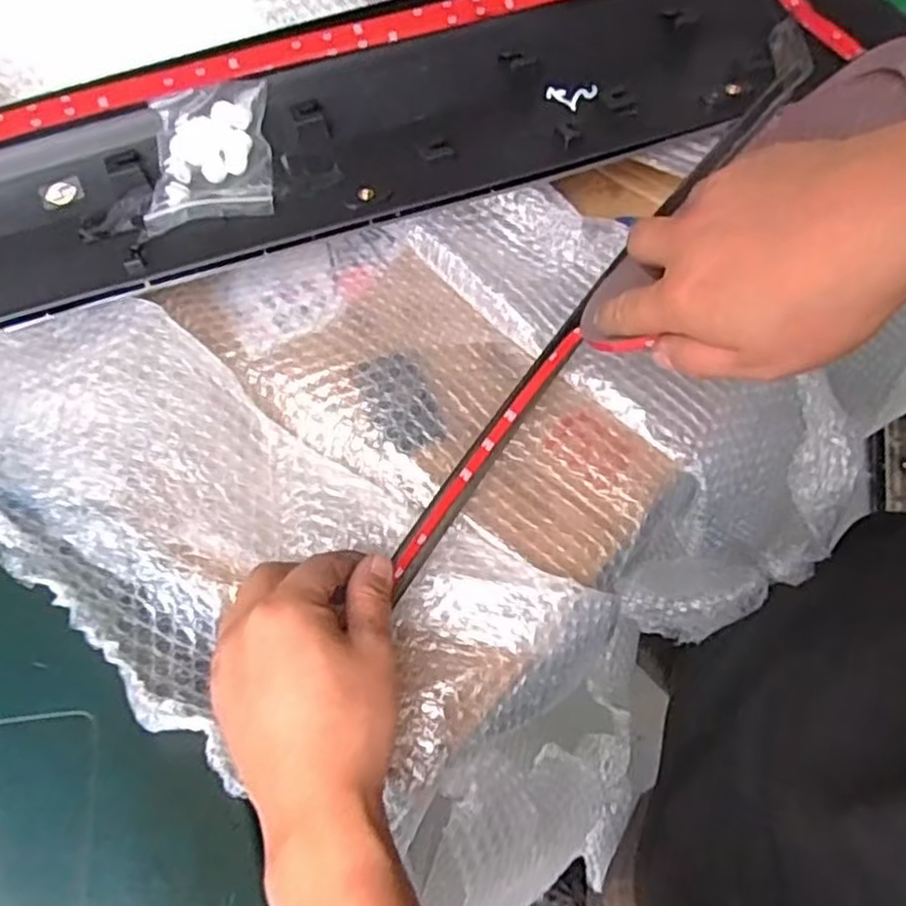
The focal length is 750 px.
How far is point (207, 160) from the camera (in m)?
0.463
